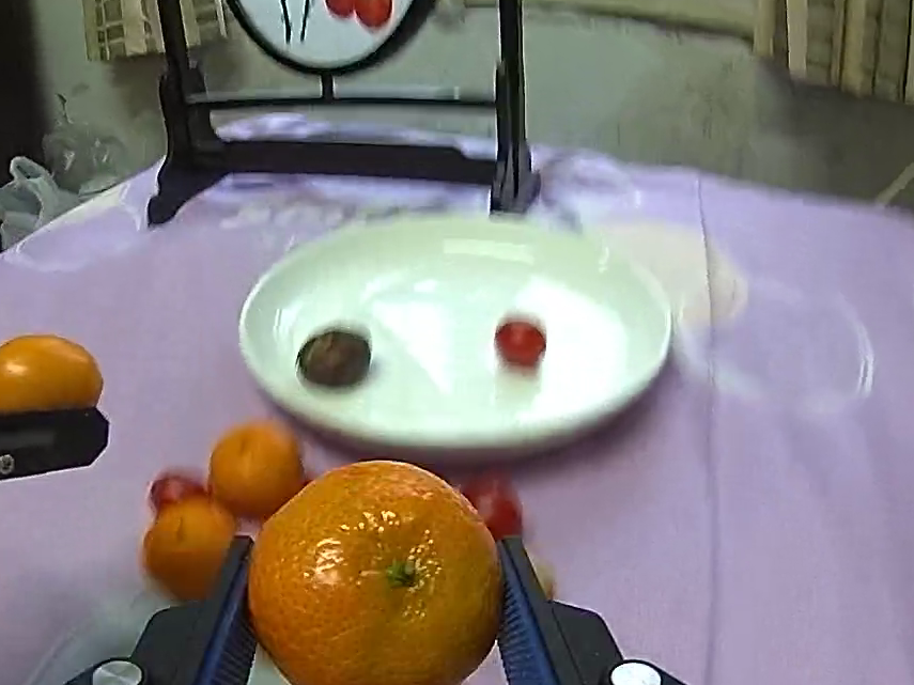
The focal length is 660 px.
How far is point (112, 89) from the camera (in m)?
1.398
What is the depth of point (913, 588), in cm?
21.7
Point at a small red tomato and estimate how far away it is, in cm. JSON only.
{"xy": [521, 341], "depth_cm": 36.0}
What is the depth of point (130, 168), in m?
1.472
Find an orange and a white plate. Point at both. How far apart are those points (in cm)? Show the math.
Orange: at (377, 567), depth: about 9.6 cm
White plate: at (431, 289), depth: about 45.4 cm
Difference in the image plane: about 10.2 cm
Depth difference = 45.4 - 9.6 = 35.8 cm
Straight-line distance = sqrt(difference in the image plane^2 + depth difference^2) = sqrt(10.2^2 + 35.8^2) = 37.2 cm
